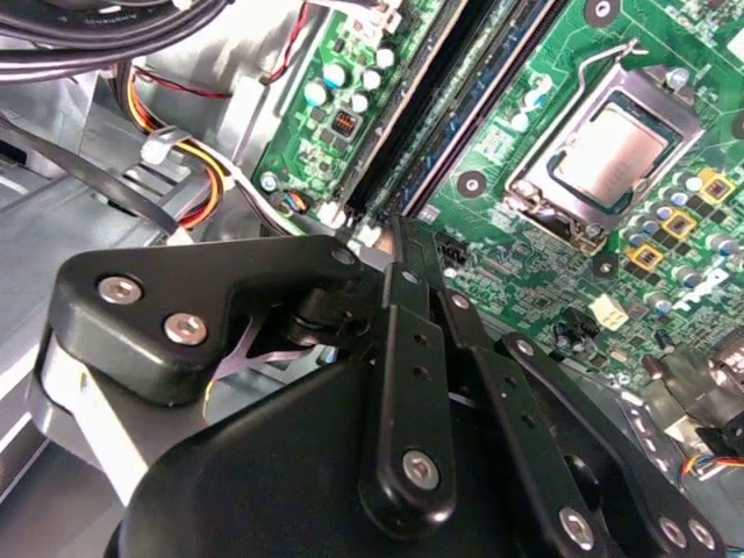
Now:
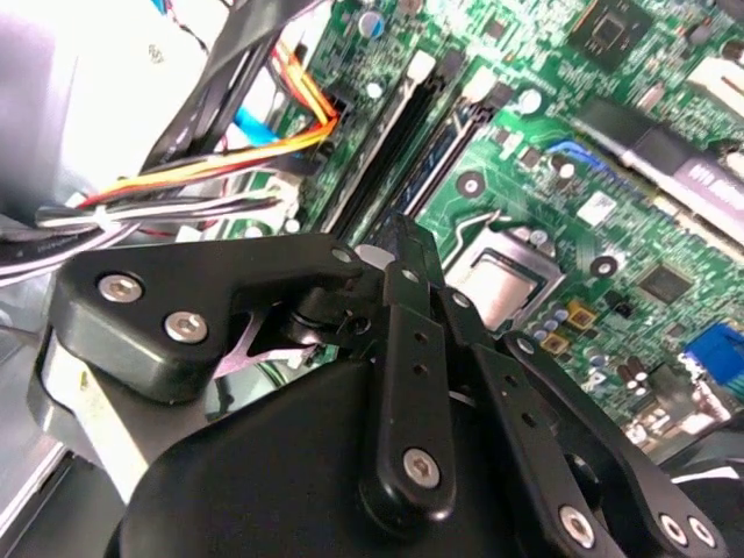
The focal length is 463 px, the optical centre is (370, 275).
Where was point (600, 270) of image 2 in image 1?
[743, 127]
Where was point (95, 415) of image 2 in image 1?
on the gripper
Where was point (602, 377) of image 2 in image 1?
[724, 275]
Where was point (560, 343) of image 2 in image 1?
[687, 223]
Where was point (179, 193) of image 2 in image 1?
out of view
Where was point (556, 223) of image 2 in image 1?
[698, 62]
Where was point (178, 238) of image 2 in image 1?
[237, 95]
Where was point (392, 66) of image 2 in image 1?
out of view
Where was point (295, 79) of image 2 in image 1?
out of view
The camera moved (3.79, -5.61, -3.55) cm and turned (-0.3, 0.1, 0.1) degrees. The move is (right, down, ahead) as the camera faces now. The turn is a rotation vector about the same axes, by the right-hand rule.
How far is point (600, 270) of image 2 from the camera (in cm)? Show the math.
Match in image 1: (743, 127)
Lens distortion: small
Without the rotation = (743, 127) rotated by (0.3, -0.1, -0.1) degrees = (742, 124)
Shift in y = 124 - 270 = -146 px
Pixels from centre = 124 - 275 = -151 px
Depth = (focal length · move down - pixels from centre · move ahead) / shift = (463 · (-5.61) - (-151) · (-3.55)) / (-146) = (-2597.43 - 536.05) / (-146) = -3133.48 / (-146) = 21.5 cm
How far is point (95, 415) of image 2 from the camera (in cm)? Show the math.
Match in image 1: it moves with the camera, so can't triangulate
Estimated depth ≈ 7.2 cm
